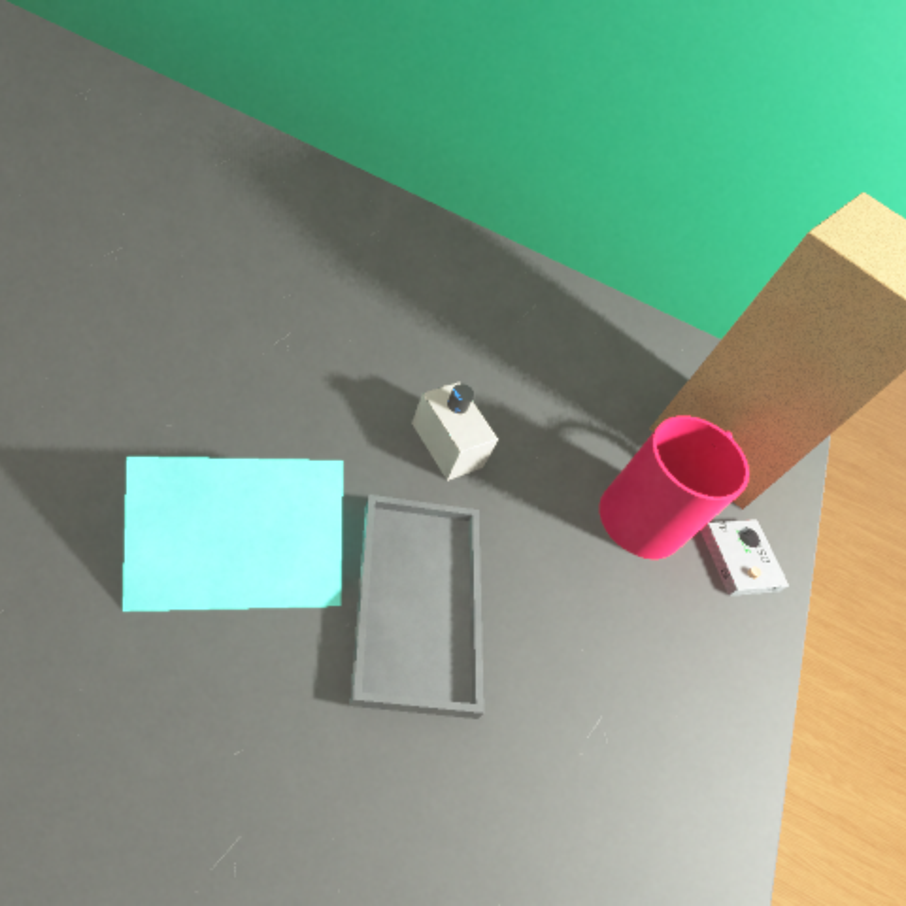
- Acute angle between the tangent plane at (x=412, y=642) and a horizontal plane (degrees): 0
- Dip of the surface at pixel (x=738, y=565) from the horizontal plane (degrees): 3
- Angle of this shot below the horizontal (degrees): 52
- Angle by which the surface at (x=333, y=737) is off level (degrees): 0
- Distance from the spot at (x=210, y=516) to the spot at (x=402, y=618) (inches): 6
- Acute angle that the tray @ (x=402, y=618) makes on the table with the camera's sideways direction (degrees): 90
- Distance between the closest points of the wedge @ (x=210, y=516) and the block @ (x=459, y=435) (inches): 4
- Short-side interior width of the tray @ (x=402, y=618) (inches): 3
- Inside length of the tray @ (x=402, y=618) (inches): 6
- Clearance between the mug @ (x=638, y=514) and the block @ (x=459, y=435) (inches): 4
